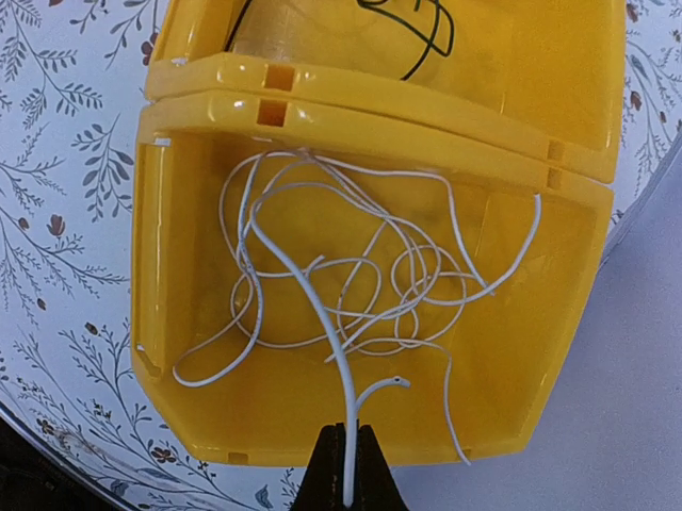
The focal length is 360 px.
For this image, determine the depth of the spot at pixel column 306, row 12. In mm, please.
The camera is 145 mm from the spot at pixel column 306, row 12.

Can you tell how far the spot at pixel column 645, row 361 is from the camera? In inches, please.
7.1 in or so.

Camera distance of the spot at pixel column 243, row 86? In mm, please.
Approximately 82 mm.

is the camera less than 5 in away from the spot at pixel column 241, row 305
no

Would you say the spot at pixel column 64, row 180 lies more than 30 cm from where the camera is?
no

